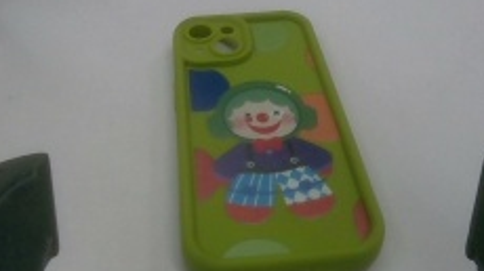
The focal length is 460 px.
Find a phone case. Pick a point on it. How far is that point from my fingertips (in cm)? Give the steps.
Where the fingertips would meet: pixel (254, 167), depth ~ 11.2 cm
Phone case: pixel (283, 219), depth ~ 16.9 cm
Ahead = object depth - fingertip depth = 16.9 - 11.2 = 5.7 cm
Right of the fingertips ~ 1.5 cm
Down from the fingertips ~ 2.3 cm
Total distance = sqrt(ahead**2 + right**2 + down**2) = sqrt(5.7**2 + 1.5**2 + 2.3**2) = 6.3 cm
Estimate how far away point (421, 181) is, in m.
0.193
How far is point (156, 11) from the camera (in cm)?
27.7
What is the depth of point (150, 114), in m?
0.223
